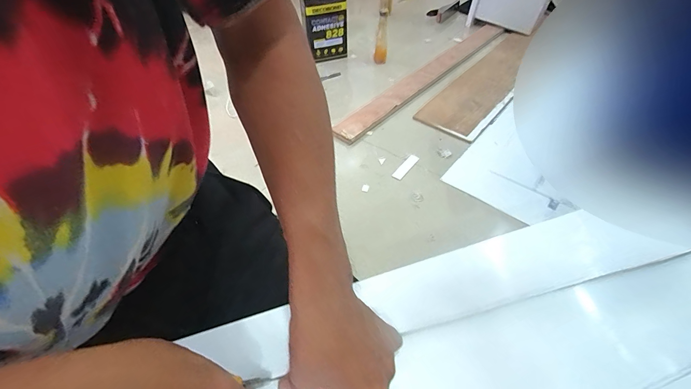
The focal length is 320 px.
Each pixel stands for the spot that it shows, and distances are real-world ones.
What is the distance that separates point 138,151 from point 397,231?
24.35 inches

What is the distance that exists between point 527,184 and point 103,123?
2.842ft

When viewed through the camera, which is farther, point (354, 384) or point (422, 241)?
point (422, 241)

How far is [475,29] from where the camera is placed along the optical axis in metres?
1.399

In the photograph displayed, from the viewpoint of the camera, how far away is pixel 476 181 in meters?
0.920

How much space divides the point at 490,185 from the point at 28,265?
3.029ft

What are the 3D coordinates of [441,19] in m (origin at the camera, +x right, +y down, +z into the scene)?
(0.434, -0.793, 1.441)

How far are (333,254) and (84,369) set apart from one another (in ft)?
0.551

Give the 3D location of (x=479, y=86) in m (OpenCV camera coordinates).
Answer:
(0.468, -0.376, 1.109)

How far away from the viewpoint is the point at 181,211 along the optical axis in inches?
12.33

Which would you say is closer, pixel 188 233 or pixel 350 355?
pixel 350 355

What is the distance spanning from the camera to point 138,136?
0.189 metres

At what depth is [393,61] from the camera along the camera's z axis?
144.3 centimetres

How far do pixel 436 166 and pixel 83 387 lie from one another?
2.728ft

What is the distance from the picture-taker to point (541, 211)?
796 millimetres

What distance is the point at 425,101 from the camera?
106.6cm

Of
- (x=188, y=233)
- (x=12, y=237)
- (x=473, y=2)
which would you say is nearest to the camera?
(x=12, y=237)

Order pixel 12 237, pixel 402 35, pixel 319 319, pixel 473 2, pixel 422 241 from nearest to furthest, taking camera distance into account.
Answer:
pixel 12 237 → pixel 319 319 → pixel 422 241 → pixel 473 2 → pixel 402 35

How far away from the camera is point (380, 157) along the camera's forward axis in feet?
2.941

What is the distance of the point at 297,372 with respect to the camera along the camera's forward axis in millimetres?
247

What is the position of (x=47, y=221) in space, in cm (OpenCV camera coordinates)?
(-15.0, 1.4, 16.0)

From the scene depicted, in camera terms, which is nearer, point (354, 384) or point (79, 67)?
point (79, 67)

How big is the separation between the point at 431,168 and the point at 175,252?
2.231 ft
